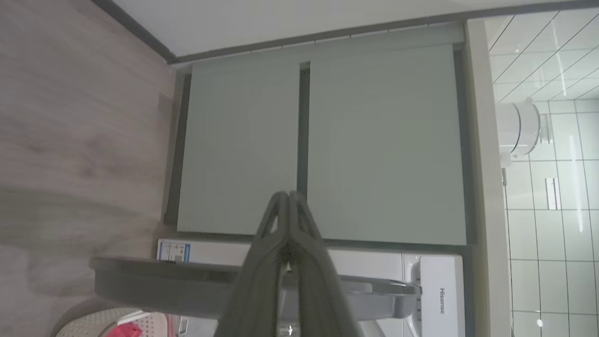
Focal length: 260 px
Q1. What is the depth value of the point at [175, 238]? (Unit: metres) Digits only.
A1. 0.720

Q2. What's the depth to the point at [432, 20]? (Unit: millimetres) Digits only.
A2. 638

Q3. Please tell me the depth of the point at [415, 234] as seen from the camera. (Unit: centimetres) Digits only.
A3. 59.4

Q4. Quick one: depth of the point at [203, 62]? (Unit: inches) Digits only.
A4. 30.6

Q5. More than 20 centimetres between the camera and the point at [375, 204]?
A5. yes

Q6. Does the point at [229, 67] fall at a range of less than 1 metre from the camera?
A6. yes

